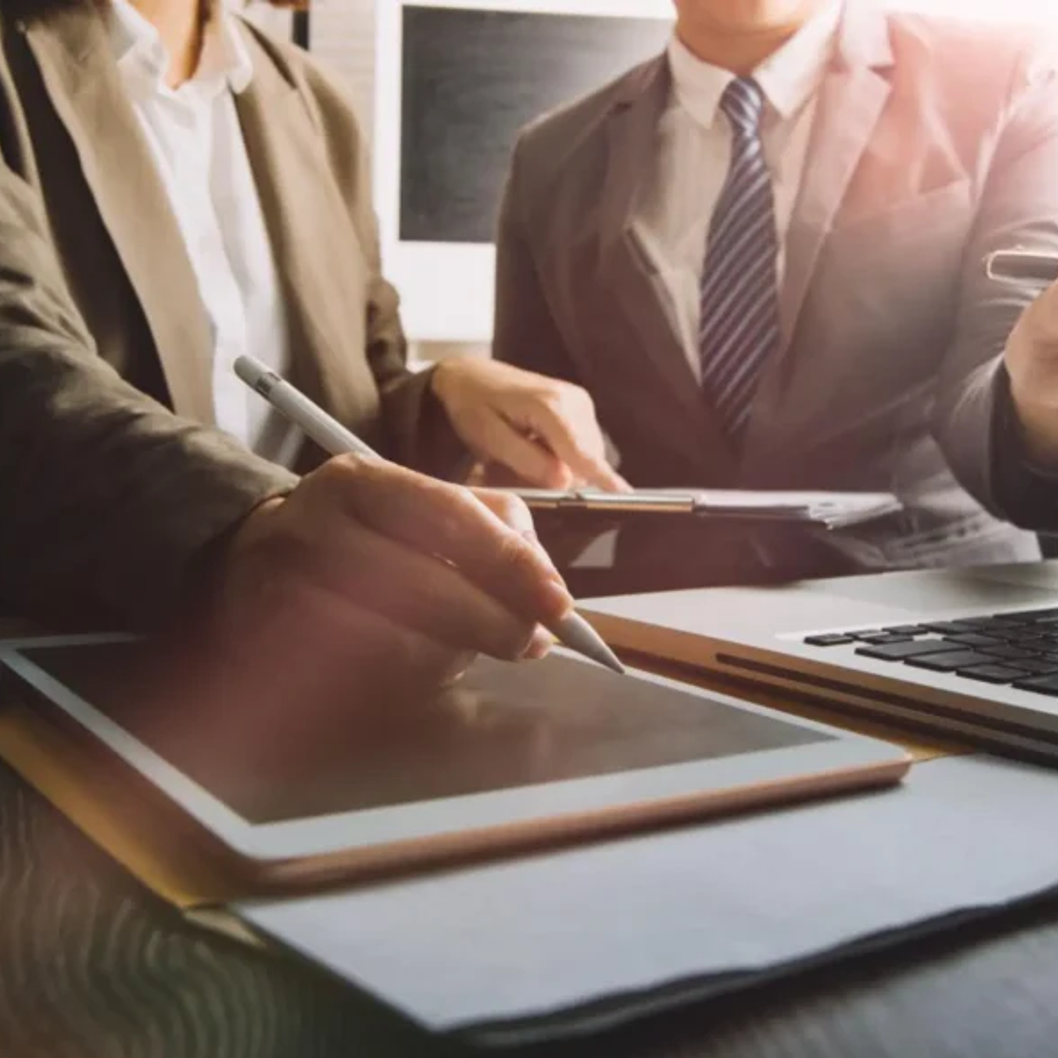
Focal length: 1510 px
camera-to-clipboard distance = 62.9 cm
the white tablet span = 22.6 cm
farther from lens, the document on desk @ [731, 895] or the white tablet = the white tablet
straight-line distance the white tablet @ [434, 752] to the clipboard @ [724, 503] = 27.8 cm
